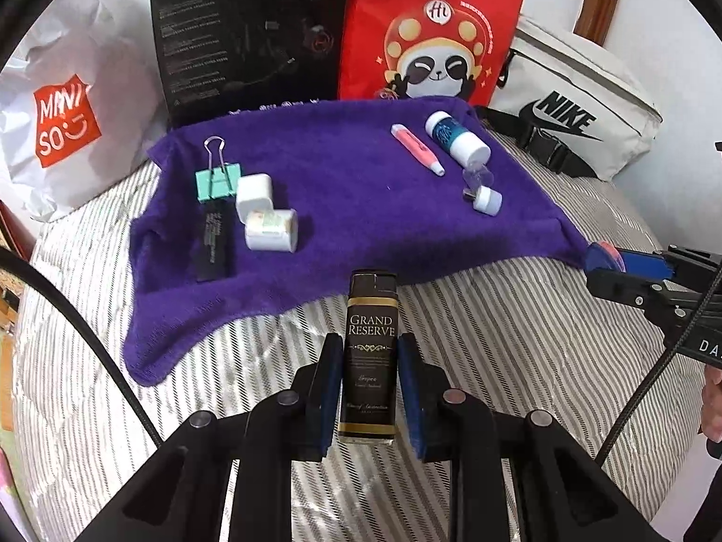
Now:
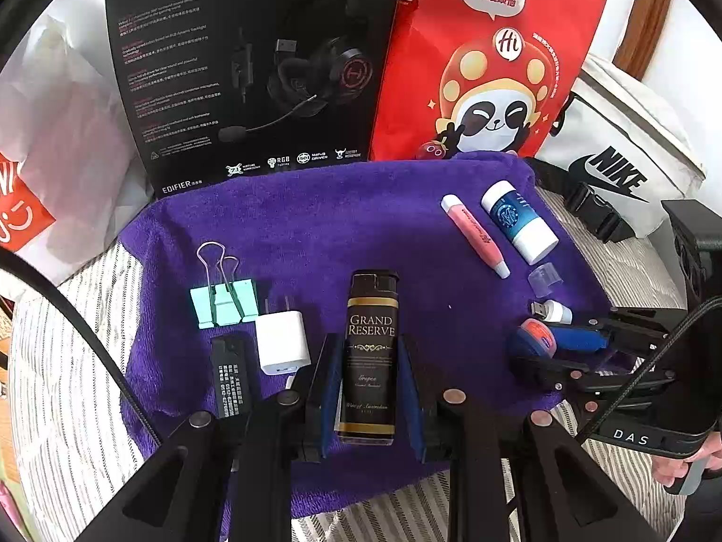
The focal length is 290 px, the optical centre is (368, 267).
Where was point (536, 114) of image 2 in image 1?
[477, 67]
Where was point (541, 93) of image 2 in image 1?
[477, 49]
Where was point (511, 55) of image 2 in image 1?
[442, 20]
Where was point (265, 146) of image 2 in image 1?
[258, 95]
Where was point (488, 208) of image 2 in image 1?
[430, 132]
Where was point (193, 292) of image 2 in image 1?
[198, 174]
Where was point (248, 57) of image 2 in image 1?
[246, 33]
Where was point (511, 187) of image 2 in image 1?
[446, 115]
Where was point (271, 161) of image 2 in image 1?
[262, 107]
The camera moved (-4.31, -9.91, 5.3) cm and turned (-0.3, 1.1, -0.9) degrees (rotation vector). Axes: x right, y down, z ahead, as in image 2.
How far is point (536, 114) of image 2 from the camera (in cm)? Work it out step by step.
Match in image 1: (477, 67)
Lens distortion: too large to triangulate
Depth by eye ≈ 25.4 cm
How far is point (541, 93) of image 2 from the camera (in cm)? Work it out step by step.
Match in image 1: (477, 49)
Lens distortion: too large to triangulate
Depth by eye ≈ 22.8 cm
